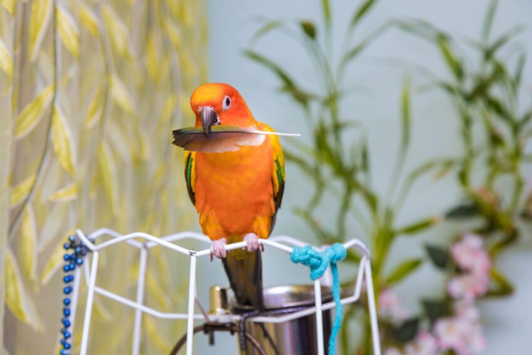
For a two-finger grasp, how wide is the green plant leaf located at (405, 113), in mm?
Roughly 16 mm.
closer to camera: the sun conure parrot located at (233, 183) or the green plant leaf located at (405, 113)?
The sun conure parrot.
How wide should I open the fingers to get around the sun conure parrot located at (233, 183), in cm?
Roughly 9.8 cm.
